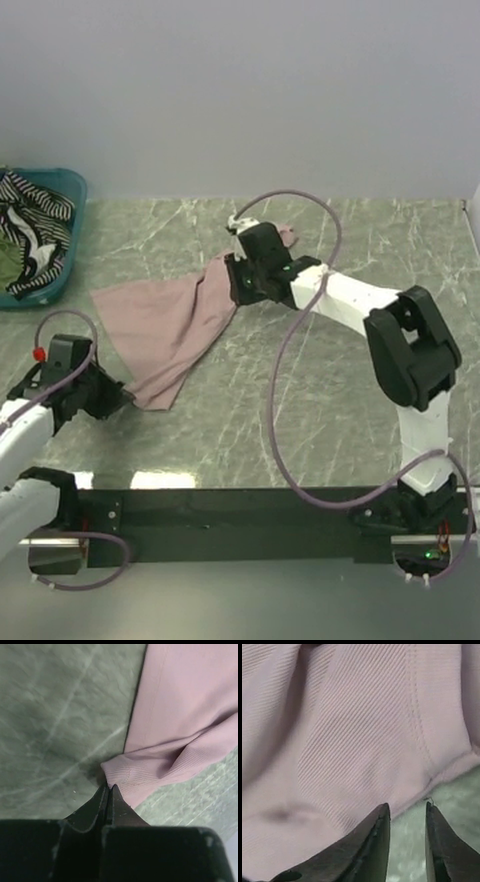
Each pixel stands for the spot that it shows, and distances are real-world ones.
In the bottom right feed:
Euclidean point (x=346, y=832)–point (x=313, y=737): 2 inches.
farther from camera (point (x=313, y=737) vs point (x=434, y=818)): Point (x=313, y=737).
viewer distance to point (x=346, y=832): 8 inches.
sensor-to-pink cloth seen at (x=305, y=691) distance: 8 inches.
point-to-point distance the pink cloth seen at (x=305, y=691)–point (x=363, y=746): 2 inches.
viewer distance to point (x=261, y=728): 9 inches.
